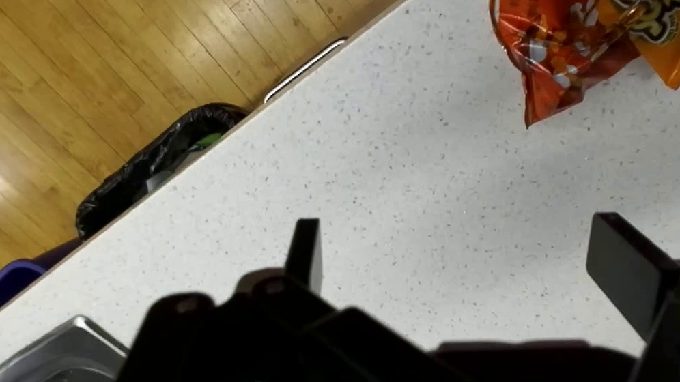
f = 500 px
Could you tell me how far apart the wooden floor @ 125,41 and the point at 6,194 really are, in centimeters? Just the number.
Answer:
68
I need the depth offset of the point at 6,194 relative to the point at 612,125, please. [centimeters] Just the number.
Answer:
124
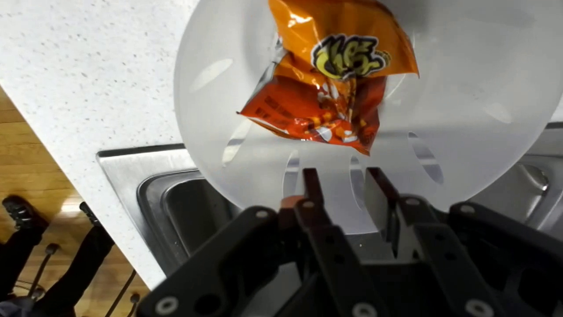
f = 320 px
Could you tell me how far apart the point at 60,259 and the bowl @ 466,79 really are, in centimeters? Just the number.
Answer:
254
